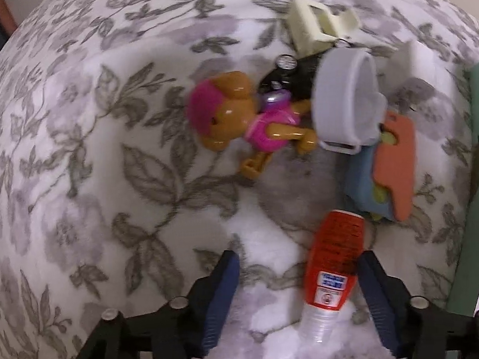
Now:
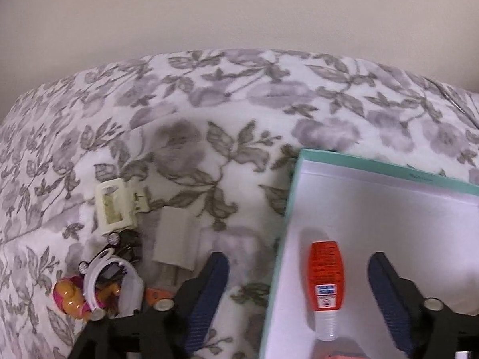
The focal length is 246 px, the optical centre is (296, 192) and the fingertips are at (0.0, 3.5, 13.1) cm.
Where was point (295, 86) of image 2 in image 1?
[446, 16]
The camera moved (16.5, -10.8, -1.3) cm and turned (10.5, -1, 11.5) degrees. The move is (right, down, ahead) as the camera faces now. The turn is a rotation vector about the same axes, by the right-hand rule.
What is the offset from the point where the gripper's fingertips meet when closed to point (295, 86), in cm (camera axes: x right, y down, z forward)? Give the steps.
Match in image 1: (446, 16)
Lens distortion: too large to triangulate
Depth ≈ 27.8 cm
Right of the camera ≈ -0.1 cm
Down from the camera ≈ -12.8 cm
Offset = (right, down, depth) - fingertips = (-0.1, -12.8, 27.8) - (0.0, 3.5, 13.1) = (-0.1, -16.3, 14.7) cm
Between the fingers? no
